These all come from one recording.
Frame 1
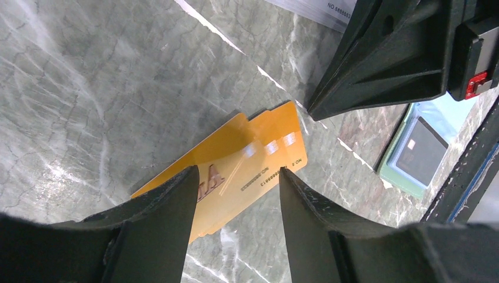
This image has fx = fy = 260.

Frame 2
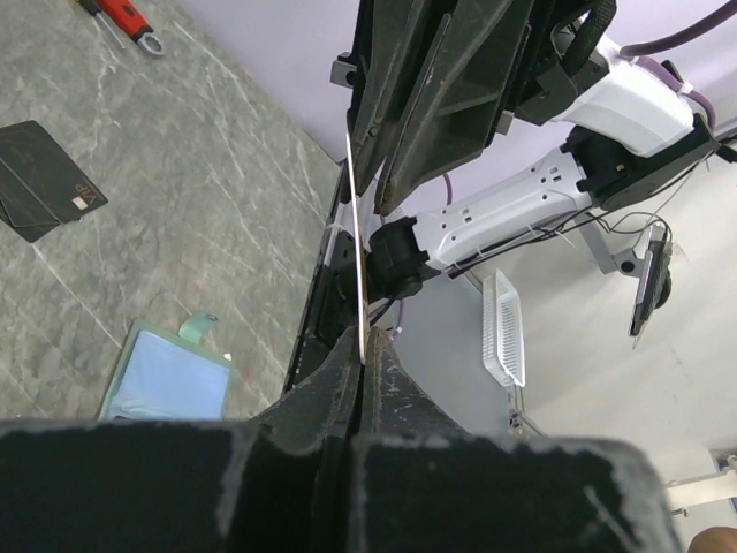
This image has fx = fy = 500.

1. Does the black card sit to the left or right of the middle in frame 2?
Left
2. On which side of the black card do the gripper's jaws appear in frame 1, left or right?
Left
